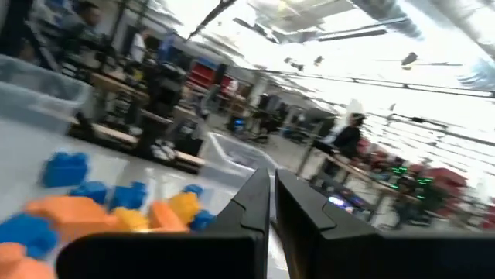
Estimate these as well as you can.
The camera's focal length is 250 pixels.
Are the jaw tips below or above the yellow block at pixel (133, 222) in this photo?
In the photo, the jaw tips are above the yellow block at pixel (133, 222).
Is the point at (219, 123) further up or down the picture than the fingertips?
The point at (219, 123) is further up in the picture.
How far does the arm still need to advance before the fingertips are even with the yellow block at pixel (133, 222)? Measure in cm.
Looks like 22.1 cm.
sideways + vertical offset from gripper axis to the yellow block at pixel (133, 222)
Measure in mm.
It's 186 mm to the left and 199 mm down.
